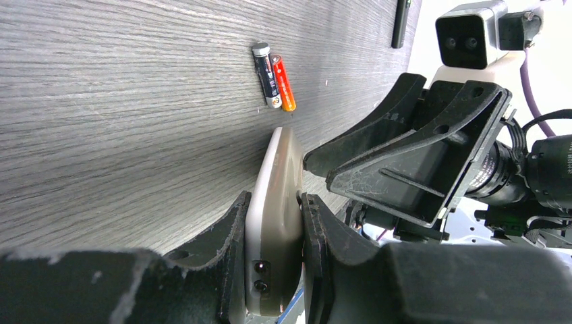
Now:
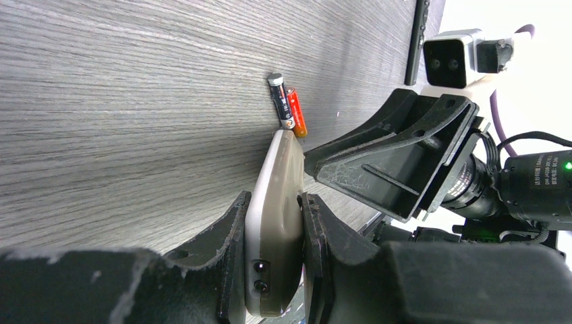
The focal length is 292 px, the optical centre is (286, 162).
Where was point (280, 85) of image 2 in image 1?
[266, 56]
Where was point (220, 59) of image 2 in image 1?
[192, 23]
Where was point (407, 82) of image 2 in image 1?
[394, 45]
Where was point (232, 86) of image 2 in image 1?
[209, 57]
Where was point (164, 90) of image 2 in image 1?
[125, 65]
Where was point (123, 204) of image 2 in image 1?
[88, 208]
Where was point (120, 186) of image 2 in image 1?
[81, 187]
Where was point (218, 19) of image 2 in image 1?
out of view
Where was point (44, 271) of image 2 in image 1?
on the gripper
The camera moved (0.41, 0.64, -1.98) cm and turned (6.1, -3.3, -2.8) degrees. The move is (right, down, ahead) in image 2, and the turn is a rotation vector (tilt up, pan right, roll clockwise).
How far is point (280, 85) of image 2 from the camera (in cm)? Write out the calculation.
In image 1: (266, 56)
Lens distortion: small
Corrected for the turn = (266, 56) rotated by (-6.1, 3.3, 2.8) degrees = (288, 90)
Parallax in x = 288 - 280 = 8 px, too small to triangulate
Estimated depth: about 19.7 cm
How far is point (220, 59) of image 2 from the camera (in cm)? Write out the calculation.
In image 1: (192, 23)
Lens distortion: small
Corrected for the turn = (192, 23) rotated by (-6.1, 3.3, 2.8) degrees = (220, 58)
Parallax in y = 58 - 59 = -1 px, too small to triangulate
Estimated depth: about 15.9 cm
